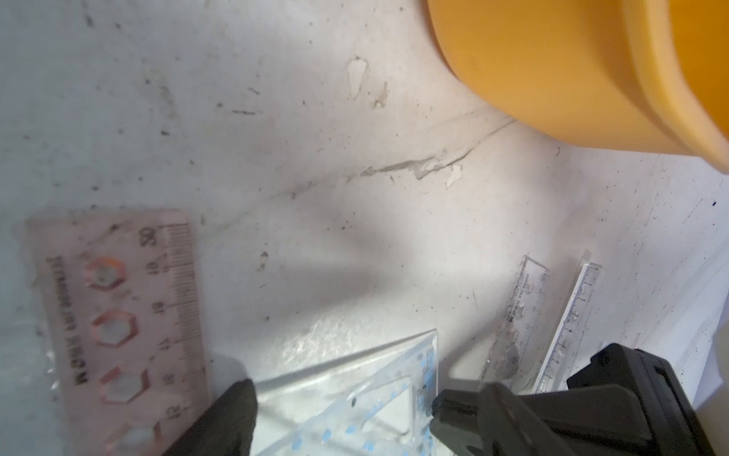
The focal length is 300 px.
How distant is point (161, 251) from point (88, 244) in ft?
0.046

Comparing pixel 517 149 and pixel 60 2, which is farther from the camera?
pixel 517 149

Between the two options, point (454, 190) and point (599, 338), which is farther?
point (599, 338)

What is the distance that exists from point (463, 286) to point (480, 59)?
9.0 centimetres

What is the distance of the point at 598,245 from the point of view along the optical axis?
205 millimetres

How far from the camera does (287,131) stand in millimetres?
89

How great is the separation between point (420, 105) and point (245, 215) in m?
0.071

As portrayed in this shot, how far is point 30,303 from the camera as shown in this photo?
0.068 m

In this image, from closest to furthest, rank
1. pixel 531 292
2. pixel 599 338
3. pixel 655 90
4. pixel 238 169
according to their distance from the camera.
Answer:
pixel 655 90, pixel 238 169, pixel 531 292, pixel 599 338

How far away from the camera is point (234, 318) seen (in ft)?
0.297

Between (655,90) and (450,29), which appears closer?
(655,90)

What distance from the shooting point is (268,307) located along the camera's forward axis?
0.095 m

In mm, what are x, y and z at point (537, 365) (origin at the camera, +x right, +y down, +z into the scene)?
(112, 83, 192)

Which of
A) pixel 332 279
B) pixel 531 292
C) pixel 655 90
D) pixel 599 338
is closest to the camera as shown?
pixel 655 90

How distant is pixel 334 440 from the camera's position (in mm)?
119

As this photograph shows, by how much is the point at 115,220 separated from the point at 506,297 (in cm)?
16.5

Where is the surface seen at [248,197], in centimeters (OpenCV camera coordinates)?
(-3.3, -0.8, 8.7)

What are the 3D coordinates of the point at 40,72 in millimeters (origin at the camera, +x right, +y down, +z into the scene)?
(-66, -30, 63)

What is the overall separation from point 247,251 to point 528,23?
0.094 metres

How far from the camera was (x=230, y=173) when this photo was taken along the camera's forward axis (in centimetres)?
8.3

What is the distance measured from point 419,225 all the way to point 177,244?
0.082 metres

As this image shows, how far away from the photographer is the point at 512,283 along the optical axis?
16.1cm

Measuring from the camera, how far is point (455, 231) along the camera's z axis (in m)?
0.131
